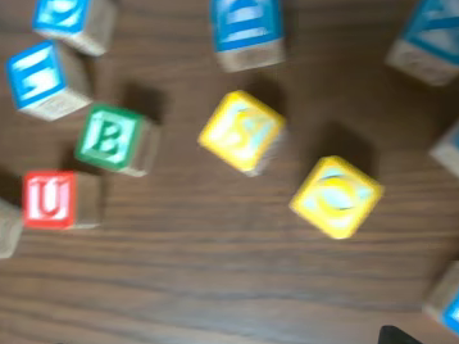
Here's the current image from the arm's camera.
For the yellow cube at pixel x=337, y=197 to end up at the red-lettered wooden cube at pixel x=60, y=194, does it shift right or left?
left
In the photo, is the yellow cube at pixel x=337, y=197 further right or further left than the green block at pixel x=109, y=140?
right
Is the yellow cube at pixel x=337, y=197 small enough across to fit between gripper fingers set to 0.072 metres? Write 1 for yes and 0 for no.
1
